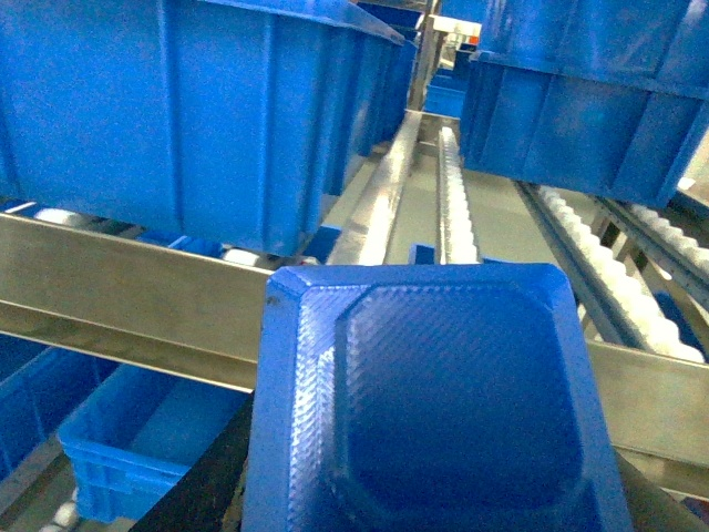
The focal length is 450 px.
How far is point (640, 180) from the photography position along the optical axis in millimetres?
680

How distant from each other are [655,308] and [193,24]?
381 millimetres

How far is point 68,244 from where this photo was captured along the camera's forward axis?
0.923 ft

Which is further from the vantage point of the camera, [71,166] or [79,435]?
[79,435]

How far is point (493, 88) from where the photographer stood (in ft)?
2.159

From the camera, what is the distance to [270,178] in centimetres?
28.4

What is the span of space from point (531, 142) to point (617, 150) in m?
0.125

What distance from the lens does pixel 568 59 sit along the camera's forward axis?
2.039 ft

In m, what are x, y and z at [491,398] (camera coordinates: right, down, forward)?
(0.018, 0.017, 0.063)

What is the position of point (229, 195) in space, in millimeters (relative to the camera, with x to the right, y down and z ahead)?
(-87, -53, 290)

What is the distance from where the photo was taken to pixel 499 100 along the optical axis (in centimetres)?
66.3

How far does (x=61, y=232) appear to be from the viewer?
0.921ft

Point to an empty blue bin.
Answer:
(126,450)

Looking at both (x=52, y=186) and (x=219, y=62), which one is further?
(x=52, y=186)

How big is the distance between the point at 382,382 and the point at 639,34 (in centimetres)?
72.4

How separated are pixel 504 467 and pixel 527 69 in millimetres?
690

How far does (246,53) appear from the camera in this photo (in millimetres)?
246

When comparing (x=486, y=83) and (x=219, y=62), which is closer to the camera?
(x=219, y=62)
